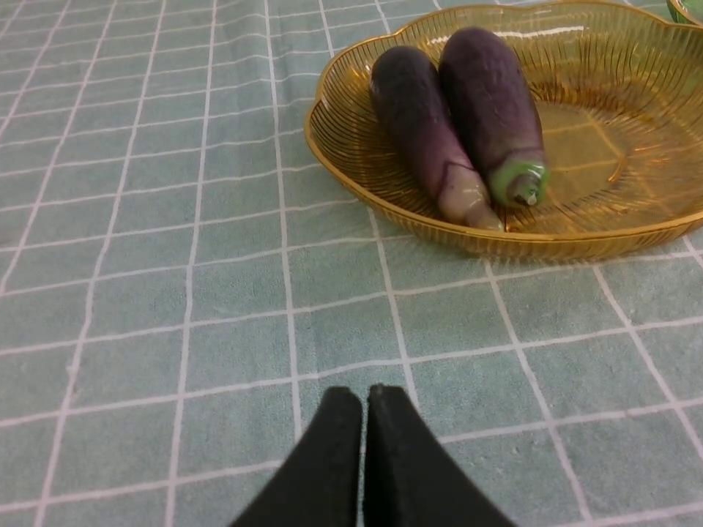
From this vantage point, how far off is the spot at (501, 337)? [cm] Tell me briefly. 28.5 cm.
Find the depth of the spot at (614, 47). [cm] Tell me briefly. Close to 42.7 cm.
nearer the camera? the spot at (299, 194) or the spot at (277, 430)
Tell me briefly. The spot at (277, 430) is closest.
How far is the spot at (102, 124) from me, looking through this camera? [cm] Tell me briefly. Close to 45.6 cm.
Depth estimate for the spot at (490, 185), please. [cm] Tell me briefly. Approximately 32.5 cm.
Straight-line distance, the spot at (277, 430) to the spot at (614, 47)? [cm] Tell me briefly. Approximately 32.9 cm.
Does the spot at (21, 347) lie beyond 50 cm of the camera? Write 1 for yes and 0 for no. 0
